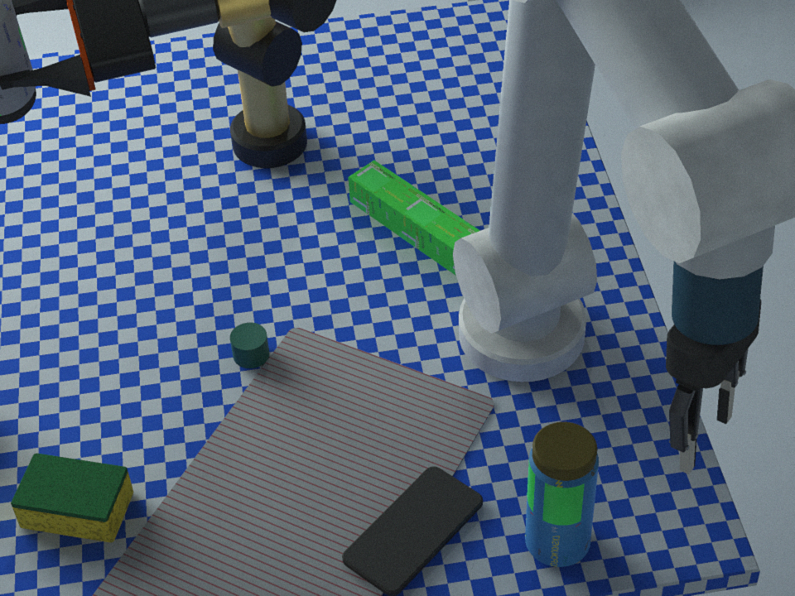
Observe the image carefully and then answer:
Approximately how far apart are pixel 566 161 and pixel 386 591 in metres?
0.427

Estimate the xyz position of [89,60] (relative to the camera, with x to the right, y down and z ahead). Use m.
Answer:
(-0.281, -0.217, 1.357)

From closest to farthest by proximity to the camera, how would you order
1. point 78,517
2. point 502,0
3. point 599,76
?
point 78,517, point 502,0, point 599,76

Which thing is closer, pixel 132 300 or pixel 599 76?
pixel 132 300

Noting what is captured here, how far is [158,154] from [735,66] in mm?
1910

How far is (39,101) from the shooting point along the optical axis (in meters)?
1.892

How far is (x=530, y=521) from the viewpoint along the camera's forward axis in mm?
1361

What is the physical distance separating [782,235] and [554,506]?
1817 mm

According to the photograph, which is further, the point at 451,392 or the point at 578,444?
the point at 451,392

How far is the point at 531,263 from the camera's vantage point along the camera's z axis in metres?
1.446

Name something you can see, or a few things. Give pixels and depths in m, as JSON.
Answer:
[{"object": "sponge", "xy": [73, 497], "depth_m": 1.413}, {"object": "phone", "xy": [411, 531], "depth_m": 1.411}]

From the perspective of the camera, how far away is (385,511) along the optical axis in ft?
4.685

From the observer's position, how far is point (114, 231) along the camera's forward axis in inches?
67.81

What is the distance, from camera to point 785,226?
3006mm

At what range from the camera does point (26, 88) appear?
1405mm

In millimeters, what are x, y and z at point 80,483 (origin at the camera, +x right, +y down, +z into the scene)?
(-304, 178, 1425)

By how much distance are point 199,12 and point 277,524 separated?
0.493m

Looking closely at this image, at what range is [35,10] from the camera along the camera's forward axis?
1407 millimetres
